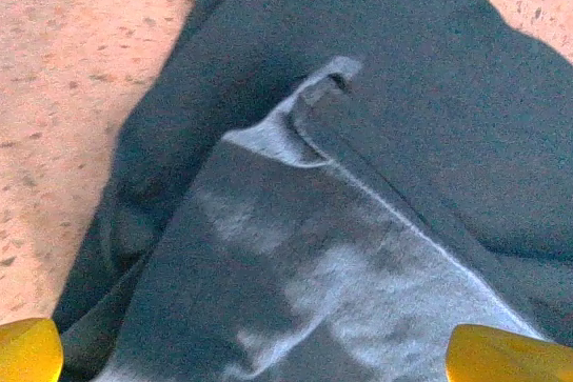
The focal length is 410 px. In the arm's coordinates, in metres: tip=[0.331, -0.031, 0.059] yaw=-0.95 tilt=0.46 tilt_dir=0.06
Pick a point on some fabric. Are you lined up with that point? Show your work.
Fabric: pixel (287, 253)
Spot straight below the gripper: (223, 293)
Offset right in the picture ~ 0.021 m
Offset up in the picture ~ 0.011 m
Picture right, in the arm's axes = (cos(yaw), sin(yaw)) = (cos(-0.95), sin(-0.95)) = (0.582, -0.813)
Picture up, in the arm's axes = (-sin(yaw), cos(yaw)) = (0.813, 0.582)
Move = offset right * picture right + offset up * picture up = 0.021 * (0.582, -0.813) + 0.011 * (0.813, 0.582) = (0.021, -0.011) m
New position = tip + move = (0.331, -0.031) + (0.021, -0.011) = (0.352, -0.042) m
Length of the move = sqrt(0.021**2 + (-0.011)**2) = 0.024 m
Lined up (within 0.02 m)? 0.024 >= 0.02, so no
